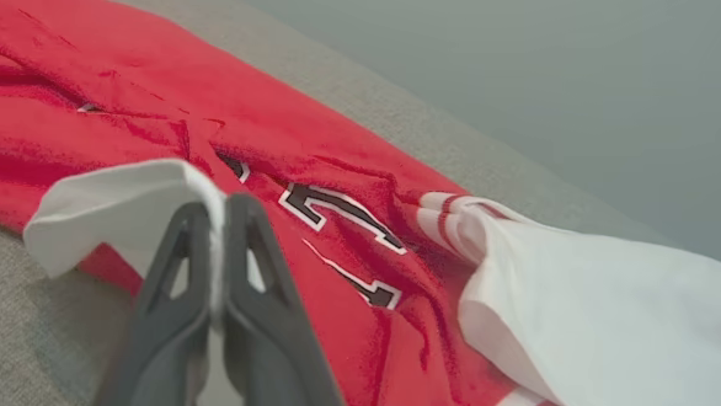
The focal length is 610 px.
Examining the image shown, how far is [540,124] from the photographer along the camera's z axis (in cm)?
66.5

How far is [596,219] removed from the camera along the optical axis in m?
0.363

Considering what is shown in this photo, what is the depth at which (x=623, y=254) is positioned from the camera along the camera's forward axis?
0.851ft

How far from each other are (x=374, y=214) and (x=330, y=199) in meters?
0.017

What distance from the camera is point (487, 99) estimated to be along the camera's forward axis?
2.208 ft

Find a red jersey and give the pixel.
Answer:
(220,217)

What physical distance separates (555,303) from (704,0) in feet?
1.458

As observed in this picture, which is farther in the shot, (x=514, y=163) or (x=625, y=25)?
(x=625, y=25)

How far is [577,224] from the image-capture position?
34.9cm

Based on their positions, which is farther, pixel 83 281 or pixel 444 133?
pixel 444 133

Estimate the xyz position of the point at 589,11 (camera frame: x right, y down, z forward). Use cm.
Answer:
(20.4, -17.4, 59.5)

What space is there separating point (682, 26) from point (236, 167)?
48.0 centimetres

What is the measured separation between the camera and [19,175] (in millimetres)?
198

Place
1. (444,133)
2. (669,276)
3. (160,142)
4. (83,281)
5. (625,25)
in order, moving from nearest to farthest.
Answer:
(83,281) < (160,142) < (669,276) < (444,133) < (625,25)

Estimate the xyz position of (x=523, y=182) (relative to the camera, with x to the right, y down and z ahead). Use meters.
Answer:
(0.085, -0.012, 0.361)

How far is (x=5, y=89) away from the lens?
22.4cm

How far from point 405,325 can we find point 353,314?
0.017 m

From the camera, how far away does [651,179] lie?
2.136 ft
